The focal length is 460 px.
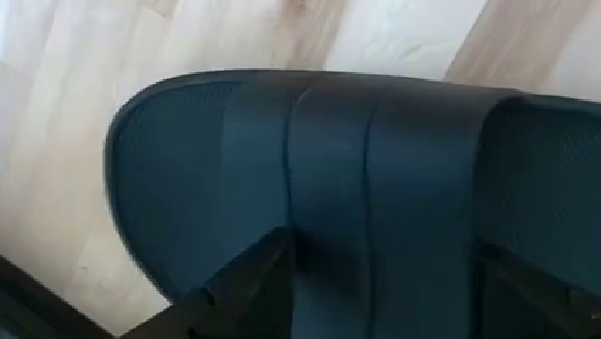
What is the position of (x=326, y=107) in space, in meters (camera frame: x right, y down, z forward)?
(0.006, -0.015, 0.107)

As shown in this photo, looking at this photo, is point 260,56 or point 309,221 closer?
point 309,221

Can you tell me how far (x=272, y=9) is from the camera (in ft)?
0.498

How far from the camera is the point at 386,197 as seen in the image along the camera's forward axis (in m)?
0.101

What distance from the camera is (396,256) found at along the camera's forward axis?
10.3 cm

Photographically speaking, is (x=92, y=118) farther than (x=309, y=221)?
Yes

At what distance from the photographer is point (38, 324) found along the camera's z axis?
0.599 ft

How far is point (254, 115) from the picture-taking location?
0.116 metres

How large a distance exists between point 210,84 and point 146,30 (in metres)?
0.042

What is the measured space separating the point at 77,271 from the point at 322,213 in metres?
0.133

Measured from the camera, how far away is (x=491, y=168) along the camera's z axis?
0.407 feet

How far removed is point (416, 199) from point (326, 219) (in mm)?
22

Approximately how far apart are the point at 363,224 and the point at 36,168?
0.499 feet

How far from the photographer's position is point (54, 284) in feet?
0.654

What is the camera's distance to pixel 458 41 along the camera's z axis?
136mm

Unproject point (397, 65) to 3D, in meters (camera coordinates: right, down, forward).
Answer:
(0.031, -0.033, 0.143)

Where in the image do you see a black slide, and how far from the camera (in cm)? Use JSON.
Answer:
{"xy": [431, 200], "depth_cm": 9.6}

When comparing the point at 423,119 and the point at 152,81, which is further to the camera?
the point at 152,81
